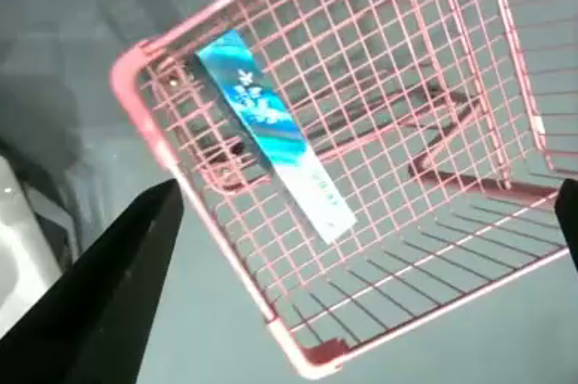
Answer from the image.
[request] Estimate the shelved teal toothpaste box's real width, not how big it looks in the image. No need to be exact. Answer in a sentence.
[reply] It's about 4 centimetres across.
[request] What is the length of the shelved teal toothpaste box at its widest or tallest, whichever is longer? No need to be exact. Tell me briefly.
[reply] close to 21 centimetres
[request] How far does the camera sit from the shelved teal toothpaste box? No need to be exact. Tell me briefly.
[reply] Depth: 42 centimetres.
